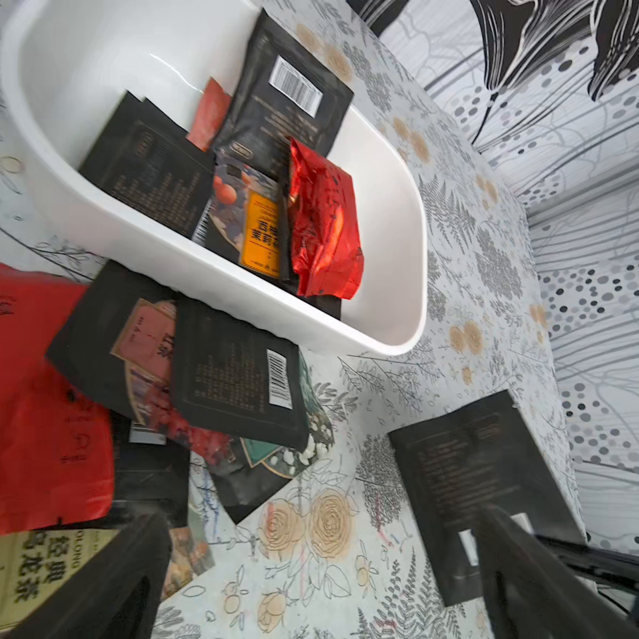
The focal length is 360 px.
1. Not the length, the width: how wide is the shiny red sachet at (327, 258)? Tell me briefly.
Looks like 1.6 inches.
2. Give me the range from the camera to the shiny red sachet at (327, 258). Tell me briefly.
I'd say 8.4 inches.
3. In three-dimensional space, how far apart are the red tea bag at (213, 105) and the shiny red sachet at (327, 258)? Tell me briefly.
Roughly 5.0 inches in a straight line.
